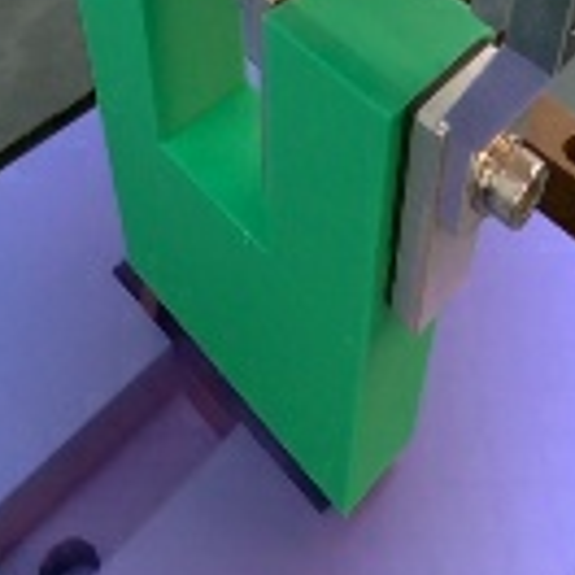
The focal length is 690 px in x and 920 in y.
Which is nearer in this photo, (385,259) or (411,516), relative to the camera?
(385,259)

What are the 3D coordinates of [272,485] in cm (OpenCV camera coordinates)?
(-0.4, 4.5, 20.2)

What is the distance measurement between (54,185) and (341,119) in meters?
0.18

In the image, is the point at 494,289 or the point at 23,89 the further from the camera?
the point at 23,89

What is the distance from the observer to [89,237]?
25.5cm

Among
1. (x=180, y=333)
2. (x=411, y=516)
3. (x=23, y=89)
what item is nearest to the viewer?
(x=411, y=516)

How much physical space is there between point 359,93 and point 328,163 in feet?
0.05

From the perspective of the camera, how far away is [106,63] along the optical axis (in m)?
0.19

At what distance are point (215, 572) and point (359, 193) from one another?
101mm

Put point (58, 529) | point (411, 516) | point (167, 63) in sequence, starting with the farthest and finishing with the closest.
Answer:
point (58, 529) → point (411, 516) → point (167, 63)

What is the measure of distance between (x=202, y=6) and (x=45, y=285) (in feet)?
0.35

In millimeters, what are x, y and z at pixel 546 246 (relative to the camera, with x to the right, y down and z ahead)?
(97, -12, 253)

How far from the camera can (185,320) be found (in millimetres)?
213

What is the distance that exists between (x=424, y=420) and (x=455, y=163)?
0.11 m

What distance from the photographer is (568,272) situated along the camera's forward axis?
24.6 cm

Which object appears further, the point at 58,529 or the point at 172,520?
the point at 58,529

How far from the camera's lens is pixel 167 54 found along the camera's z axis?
0.560ft

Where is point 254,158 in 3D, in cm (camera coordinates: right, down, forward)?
(-0.8, -2.4, 17.8)

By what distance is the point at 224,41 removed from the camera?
0.18 meters

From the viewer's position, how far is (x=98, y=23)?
180 mm

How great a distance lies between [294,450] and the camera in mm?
190

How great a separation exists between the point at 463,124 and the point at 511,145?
10mm

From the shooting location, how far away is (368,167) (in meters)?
0.12
